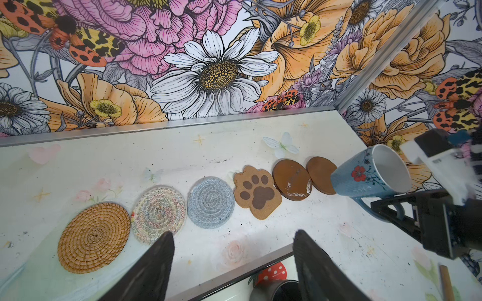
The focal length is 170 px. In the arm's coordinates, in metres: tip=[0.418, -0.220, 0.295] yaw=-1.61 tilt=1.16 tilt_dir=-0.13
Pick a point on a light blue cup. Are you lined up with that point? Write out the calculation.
Light blue cup: pixel (365, 179)
Spot straight below the gripper: (202, 277)
Gap right in the picture ≈ 0.252 m
Gap up in the picture ≈ 0.118 m
Picture right, in the arm's axes = (cos(yaw), sin(yaw)) = (cos(-1.61), sin(-1.61)) = (-0.039, -0.999)
Picture up, in the arm's axes = (-sin(yaw), cos(yaw)) = (0.999, -0.039)
Move = gap right × picture right + gap up × picture up = 0.252 × (-0.039, -0.999) + 0.118 × (0.999, -0.039) = (0.108, -0.256) m
New position = tip + move = (0.418, -0.220) + (0.108, -0.256) = (0.526, -0.476) m
Distance to move = √(0.108² + (-0.256)²) = 0.278 m
Lined up (within 0.02 m)? 0.278 ≥ 0.02, so no
